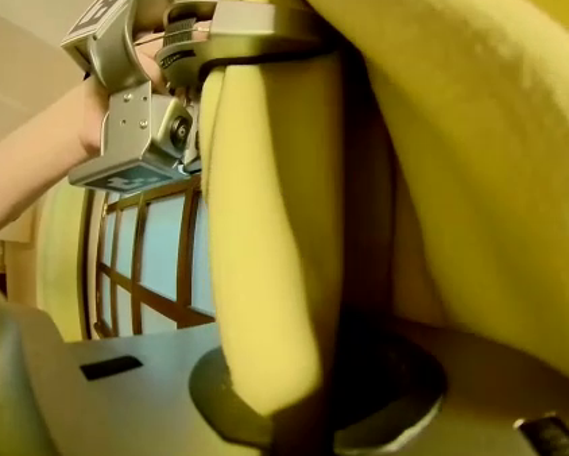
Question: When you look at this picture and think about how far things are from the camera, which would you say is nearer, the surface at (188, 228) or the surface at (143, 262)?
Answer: the surface at (188, 228)

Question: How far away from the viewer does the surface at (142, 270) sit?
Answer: 49.4 cm

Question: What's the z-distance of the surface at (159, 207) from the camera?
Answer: 46.5 cm

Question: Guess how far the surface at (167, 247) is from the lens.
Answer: 41.8 cm

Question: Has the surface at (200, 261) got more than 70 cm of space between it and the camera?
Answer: no

